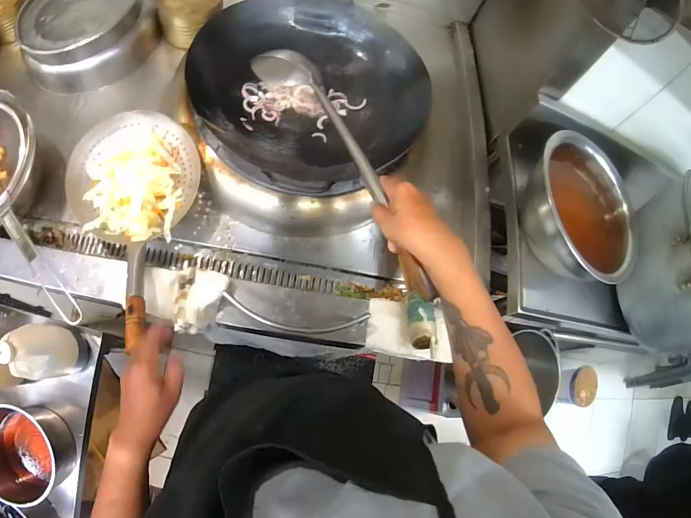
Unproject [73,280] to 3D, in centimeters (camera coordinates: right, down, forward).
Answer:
(-48.4, 3.8, 61.4)

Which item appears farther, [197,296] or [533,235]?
[533,235]

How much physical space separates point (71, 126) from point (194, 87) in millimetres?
376

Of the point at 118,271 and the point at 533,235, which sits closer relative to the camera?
the point at 118,271

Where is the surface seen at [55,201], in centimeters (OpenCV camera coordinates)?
(-59.1, -12.7, 68.2)

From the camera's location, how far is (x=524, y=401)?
1.278ft

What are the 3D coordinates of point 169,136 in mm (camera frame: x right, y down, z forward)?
(-323, -236, 692)

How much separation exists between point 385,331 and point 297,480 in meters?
0.447

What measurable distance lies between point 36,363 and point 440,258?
54.8 cm

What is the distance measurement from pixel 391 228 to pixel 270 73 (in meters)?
0.428

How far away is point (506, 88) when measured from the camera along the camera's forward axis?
937 millimetres

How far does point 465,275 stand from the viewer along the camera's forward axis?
1.408 ft

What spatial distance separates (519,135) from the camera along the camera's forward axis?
0.762 meters

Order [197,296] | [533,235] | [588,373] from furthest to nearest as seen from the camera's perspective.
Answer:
[588,373]
[533,235]
[197,296]

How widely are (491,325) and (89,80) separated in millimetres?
968

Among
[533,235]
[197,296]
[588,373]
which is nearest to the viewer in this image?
[197,296]

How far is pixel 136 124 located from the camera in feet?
2.221

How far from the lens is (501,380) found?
15.87 inches

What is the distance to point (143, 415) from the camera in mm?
399

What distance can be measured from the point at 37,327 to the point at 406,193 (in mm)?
525

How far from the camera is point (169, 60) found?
0.831m

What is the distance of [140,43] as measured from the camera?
76.5 cm
